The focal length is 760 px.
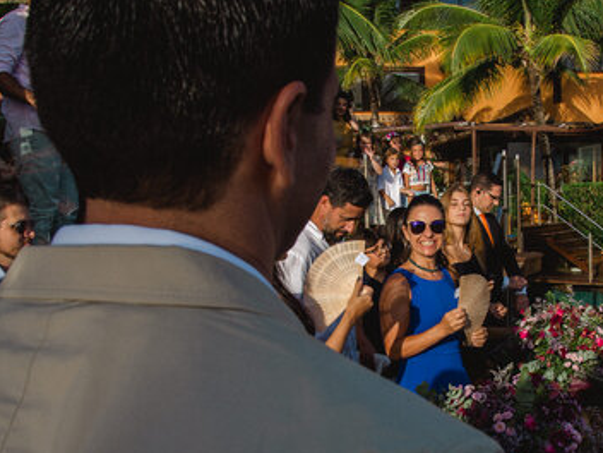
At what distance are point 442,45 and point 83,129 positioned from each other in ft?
81.9

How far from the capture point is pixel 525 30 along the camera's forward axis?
957 inches

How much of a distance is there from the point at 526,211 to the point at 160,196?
2234 cm

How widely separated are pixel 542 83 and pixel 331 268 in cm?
2315

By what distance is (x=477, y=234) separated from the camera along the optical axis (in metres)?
7.09

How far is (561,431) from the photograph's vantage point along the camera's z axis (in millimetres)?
2802

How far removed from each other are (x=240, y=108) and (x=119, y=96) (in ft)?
0.41

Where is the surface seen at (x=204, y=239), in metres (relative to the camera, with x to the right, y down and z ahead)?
(-0.10, 0.02, 0.86)

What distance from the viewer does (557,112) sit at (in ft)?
85.2

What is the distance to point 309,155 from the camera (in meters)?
0.94

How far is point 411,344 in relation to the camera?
14.2 feet

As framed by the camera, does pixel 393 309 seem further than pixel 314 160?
Yes

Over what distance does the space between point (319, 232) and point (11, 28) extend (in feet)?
7.76

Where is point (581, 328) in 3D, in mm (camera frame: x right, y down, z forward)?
(1679, 608, 4362)

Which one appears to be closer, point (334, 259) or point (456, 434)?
point (456, 434)

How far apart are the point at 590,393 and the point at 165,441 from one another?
4228 millimetres

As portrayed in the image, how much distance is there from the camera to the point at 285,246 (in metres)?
1.00

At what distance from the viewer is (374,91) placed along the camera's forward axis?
87.6 ft

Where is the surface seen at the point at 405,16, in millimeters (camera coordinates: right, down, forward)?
(3522, -7030, 25804)

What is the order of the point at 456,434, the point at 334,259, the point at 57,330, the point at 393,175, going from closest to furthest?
the point at 456,434
the point at 57,330
the point at 334,259
the point at 393,175

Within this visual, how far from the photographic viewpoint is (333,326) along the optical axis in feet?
14.0

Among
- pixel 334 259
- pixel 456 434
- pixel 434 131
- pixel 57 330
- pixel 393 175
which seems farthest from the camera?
pixel 434 131

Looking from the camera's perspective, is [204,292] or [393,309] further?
[393,309]
